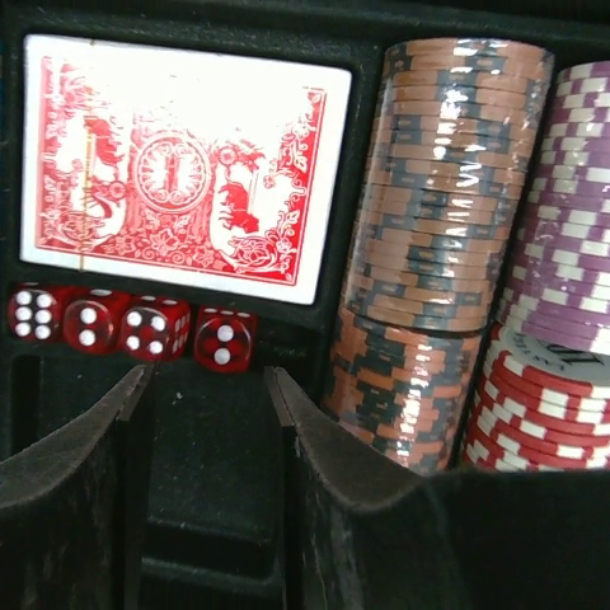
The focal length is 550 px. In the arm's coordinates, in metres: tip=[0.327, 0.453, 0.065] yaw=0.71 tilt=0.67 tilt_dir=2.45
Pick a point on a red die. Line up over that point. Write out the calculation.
Red die: at (226, 327)
Spot straight below the gripper: (222, 358)
Gap right in the picture ≈ 0.002 m
Gap up in the picture ≈ 0.010 m
Picture right, in the arm's axes = (cos(yaw), sin(yaw)) = (cos(0.71), sin(0.71)) = (0.758, 0.652)
Picture up, in the arm's axes = (-sin(yaw), cos(yaw)) = (-0.652, 0.758)
Move = gap right * picture right + gap up * picture up = 0.002 * (0.758, 0.652) + 0.010 * (-0.652, 0.758) = (-0.005, 0.009) m
Goal = tip + move = (0.327, 0.453) + (-0.005, 0.009) = (0.322, 0.462) m
Distance to move = sqrt((-0.005)^2 + 0.009^2) = 0.010 m
Lined up before the move (within 0.02 m)? 0.010 < 0.02, so yes
